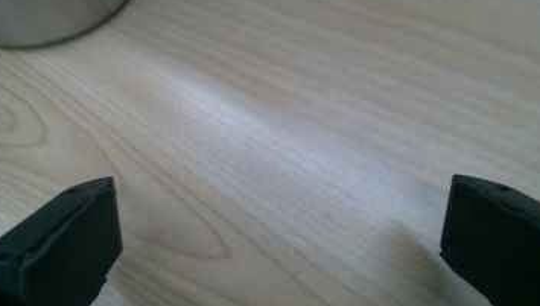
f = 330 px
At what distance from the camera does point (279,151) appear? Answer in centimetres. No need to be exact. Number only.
11
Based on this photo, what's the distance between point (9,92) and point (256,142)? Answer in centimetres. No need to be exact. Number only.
9
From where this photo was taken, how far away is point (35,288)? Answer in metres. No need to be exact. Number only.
0.05
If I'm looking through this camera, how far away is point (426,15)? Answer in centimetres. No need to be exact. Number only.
15
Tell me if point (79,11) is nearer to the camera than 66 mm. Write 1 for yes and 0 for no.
0
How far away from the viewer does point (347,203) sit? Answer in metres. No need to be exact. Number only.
0.11
